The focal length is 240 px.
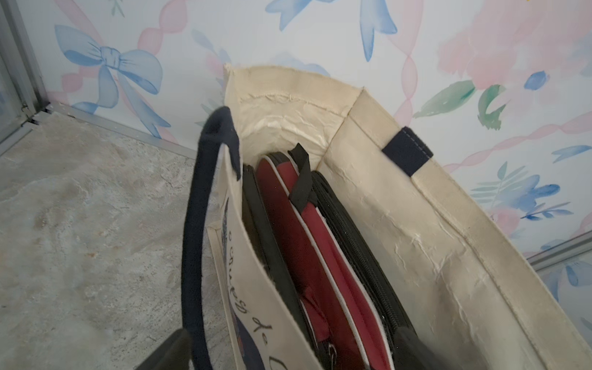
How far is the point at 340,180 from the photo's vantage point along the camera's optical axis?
0.939 ft

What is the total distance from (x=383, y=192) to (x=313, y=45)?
222 mm

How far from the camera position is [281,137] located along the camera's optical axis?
26.7cm

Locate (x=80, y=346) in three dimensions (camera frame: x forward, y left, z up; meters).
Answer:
(0.238, 0.219, -0.154)

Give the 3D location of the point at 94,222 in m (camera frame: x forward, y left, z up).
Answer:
(0.314, 0.263, -0.046)

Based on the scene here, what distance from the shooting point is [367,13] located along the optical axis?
330 mm

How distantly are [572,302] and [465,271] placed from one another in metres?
0.695

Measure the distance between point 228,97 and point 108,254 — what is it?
25.6cm

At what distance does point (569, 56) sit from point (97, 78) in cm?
70.1

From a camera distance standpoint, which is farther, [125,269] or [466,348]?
[125,269]

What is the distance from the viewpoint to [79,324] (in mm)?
247

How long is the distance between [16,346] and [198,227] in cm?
22.5

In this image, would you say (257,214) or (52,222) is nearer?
(257,214)

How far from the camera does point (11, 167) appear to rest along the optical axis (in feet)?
1.032

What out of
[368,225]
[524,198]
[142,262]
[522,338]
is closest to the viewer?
[522,338]

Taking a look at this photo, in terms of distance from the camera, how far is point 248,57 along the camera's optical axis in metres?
0.366

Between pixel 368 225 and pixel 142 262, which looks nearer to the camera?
pixel 368 225

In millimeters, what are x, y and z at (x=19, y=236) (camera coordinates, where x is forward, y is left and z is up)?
(273, 315, -55)

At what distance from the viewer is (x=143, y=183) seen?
0.374 meters

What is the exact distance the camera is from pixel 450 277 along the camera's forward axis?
0.743 ft

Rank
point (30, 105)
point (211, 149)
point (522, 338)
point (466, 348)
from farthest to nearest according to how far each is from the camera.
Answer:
point (30, 105)
point (466, 348)
point (522, 338)
point (211, 149)

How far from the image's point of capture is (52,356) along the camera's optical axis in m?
0.226

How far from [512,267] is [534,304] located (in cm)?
2.7
